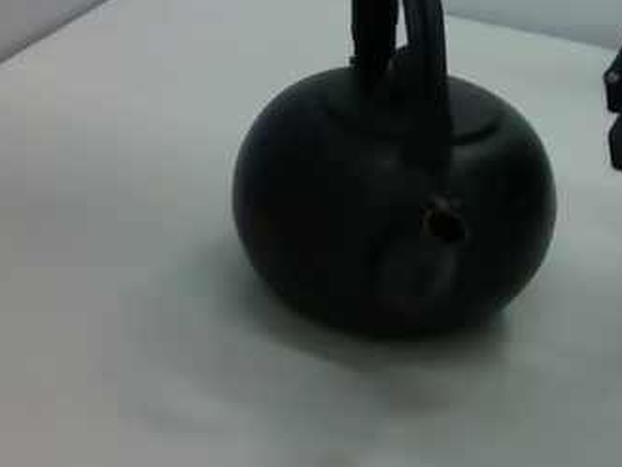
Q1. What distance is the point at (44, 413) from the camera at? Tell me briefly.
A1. 40.8 centimetres or so.

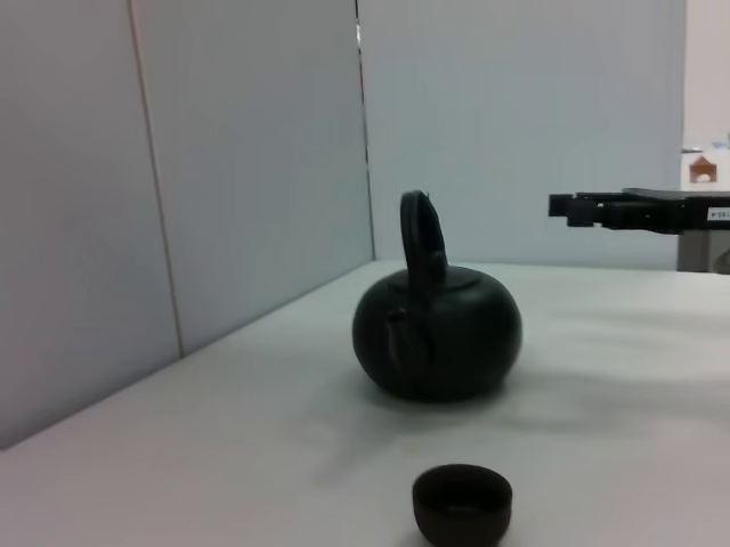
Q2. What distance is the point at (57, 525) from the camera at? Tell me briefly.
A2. 40.9 centimetres or so.

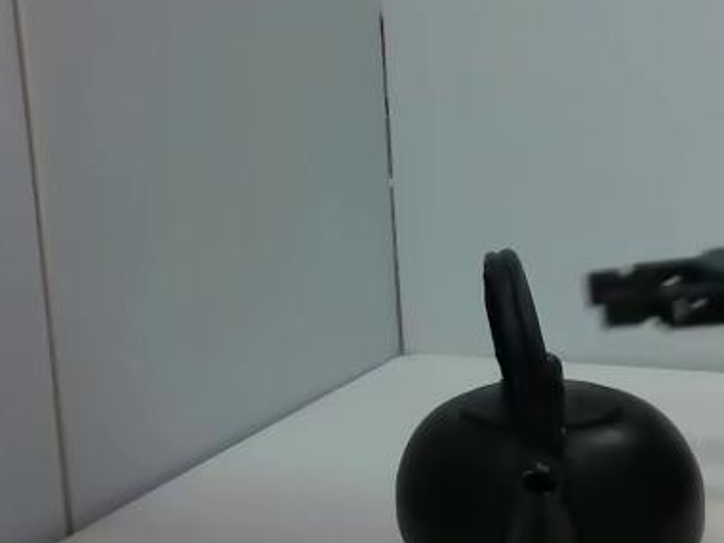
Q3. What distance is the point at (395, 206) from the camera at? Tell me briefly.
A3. 96.4 centimetres or so.

